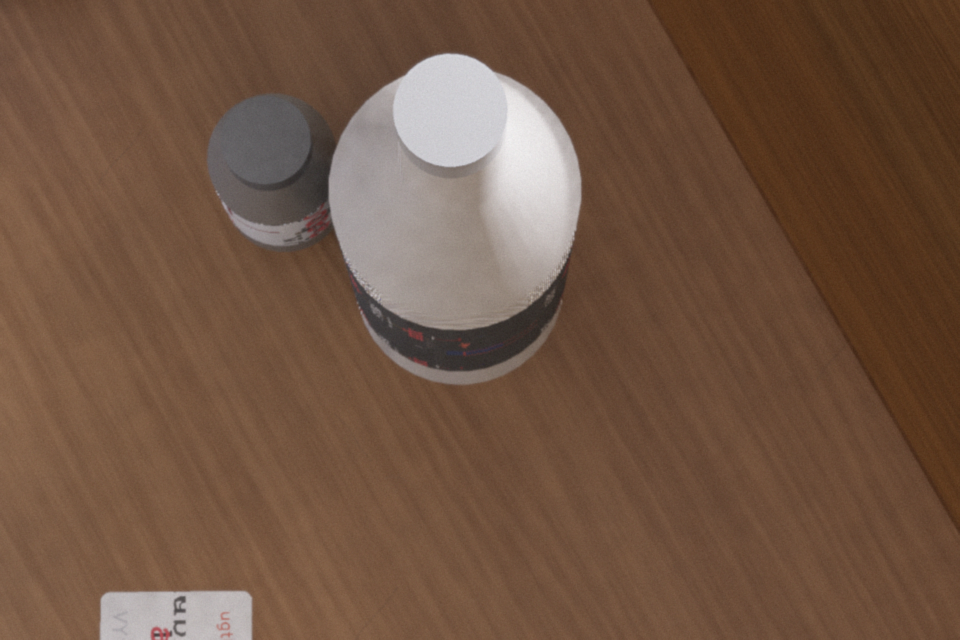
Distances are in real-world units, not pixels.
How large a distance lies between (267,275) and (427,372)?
0.074 meters

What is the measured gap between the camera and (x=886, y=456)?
1.049m

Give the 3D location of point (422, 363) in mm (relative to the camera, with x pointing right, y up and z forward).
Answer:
(-20, -15, 1007)

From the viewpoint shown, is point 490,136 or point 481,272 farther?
point 481,272

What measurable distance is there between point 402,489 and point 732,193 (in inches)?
6.37

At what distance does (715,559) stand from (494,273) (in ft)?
0.755

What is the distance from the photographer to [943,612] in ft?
3.416

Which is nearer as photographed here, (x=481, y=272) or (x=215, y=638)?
(x=481, y=272)

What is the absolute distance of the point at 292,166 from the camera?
0.965 metres

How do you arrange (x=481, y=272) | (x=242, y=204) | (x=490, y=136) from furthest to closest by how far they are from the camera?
(x=242, y=204)
(x=481, y=272)
(x=490, y=136)

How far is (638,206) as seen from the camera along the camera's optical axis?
3.481 ft

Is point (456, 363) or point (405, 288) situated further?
point (456, 363)

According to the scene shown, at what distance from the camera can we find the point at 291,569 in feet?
3.423

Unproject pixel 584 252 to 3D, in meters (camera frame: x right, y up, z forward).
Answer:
(0.038, 0.025, 1.059)

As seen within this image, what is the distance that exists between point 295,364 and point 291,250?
1.64 inches

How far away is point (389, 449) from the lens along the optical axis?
1049 mm

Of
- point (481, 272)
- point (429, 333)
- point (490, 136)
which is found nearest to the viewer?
point (490, 136)

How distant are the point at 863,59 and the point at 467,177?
0.298 metres

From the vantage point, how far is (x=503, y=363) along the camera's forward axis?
101.7cm

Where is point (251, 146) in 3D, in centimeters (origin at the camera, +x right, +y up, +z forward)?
(-7.6, 5.8, 96.6)

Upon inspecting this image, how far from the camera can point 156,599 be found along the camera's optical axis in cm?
104.1

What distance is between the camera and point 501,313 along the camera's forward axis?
88.7 centimetres

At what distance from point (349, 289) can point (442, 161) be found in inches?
11.95
